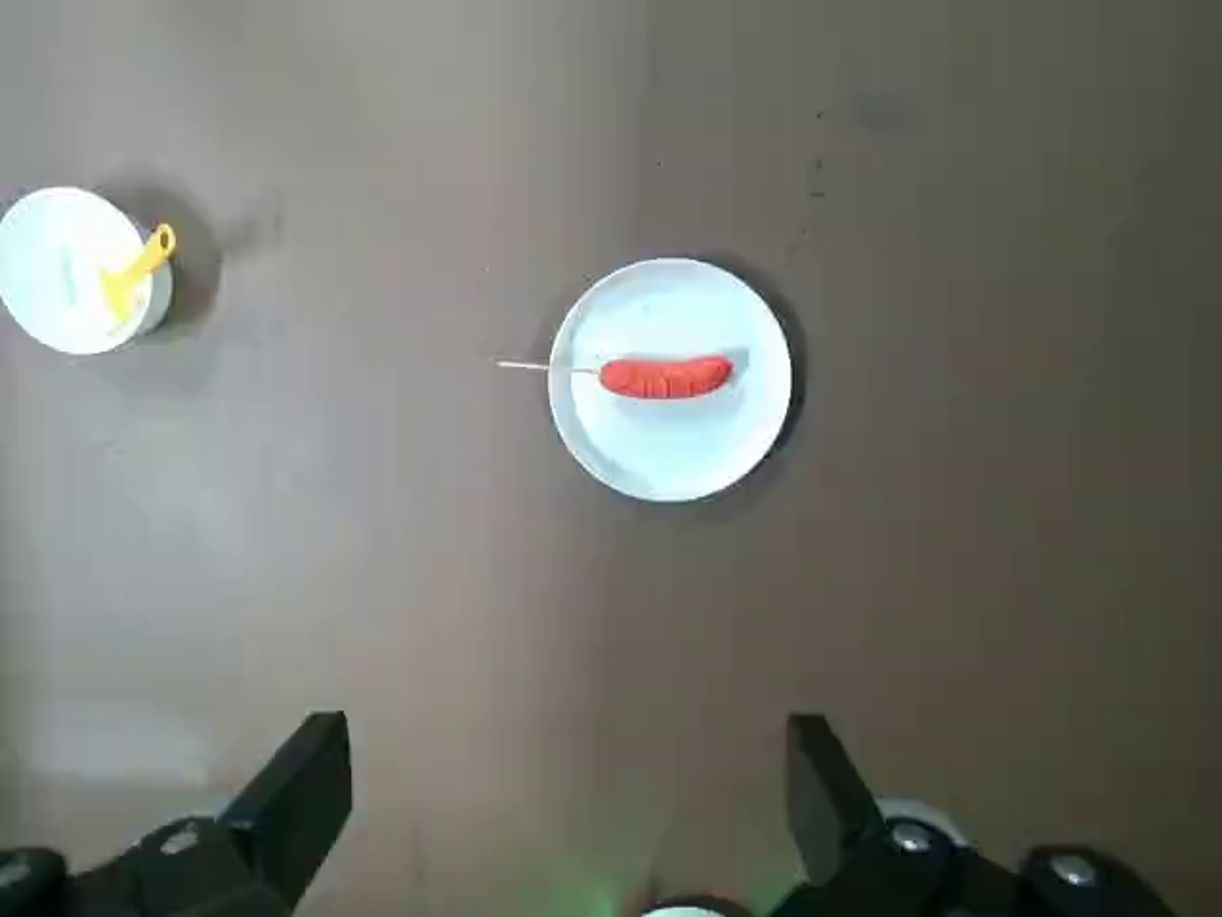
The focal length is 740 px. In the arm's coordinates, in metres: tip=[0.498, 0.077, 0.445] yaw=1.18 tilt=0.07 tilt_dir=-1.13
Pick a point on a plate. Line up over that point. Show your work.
Plate: pixel (663, 306)
Spot straight below the gripper: (630, 438)
Gap right in the picture ~ 0.026 m
Gap up in the picture ~ 0.102 m
Picture right, in the arm's axes = (cos(yaw), sin(yaw)) = (cos(1.18), sin(1.18)) = (0.381, 0.925)
Picture up, in the arm's axes = (-sin(yaw), cos(yaw)) = (-0.925, 0.381)
Move = gap right * picture right + gap up * picture up = 0.026 * (0.381, 0.925) + 0.102 * (-0.925, 0.381) = (-0.084, 0.063) m
Goal = tip + move = (0.498, 0.077) + (-0.084, 0.063) = (0.414, 0.140) m
Distance to move = sqrt((-0.084)**2 + 0.063**2) = 0.105 m
Already lined up (within 0.02 m)? 0.105 >= 0.02, so no
